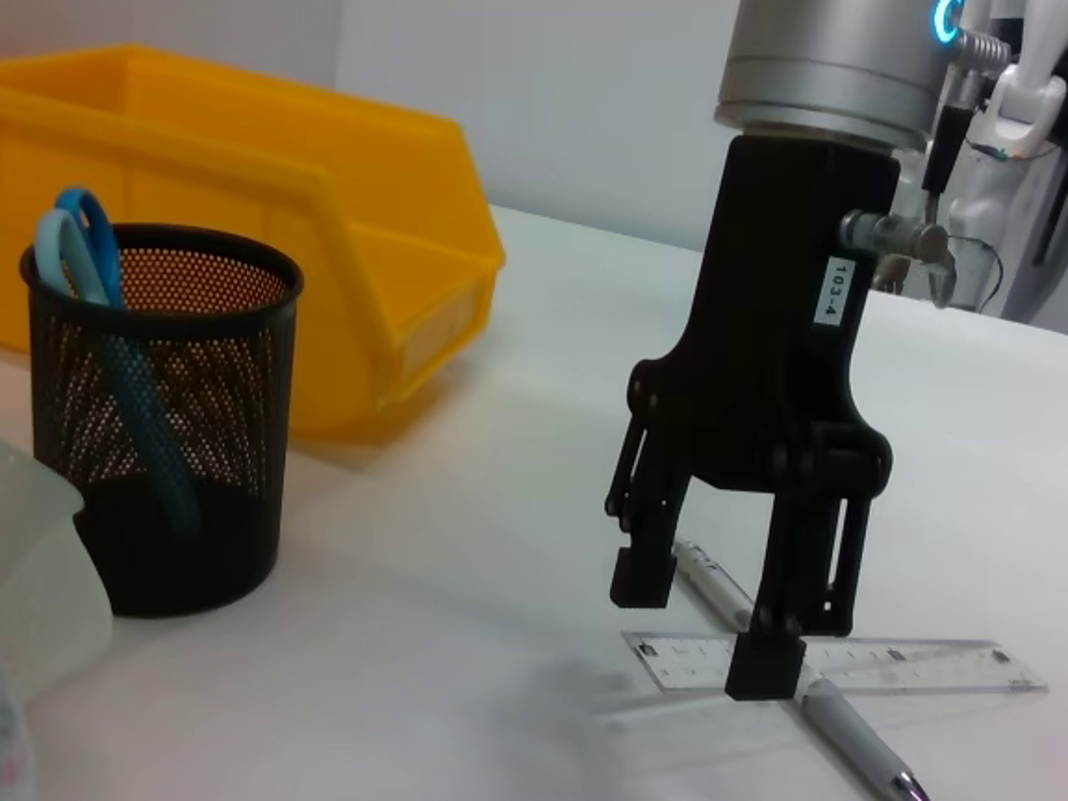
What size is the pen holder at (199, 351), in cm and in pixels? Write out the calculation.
Physical span ≈ 12.9 cm
Edges: (161, 225), (161, 614)
Span in the image = 614 - 225 = 389 px
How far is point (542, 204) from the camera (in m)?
0.88
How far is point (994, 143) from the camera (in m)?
1.70
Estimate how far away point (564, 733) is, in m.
0.34
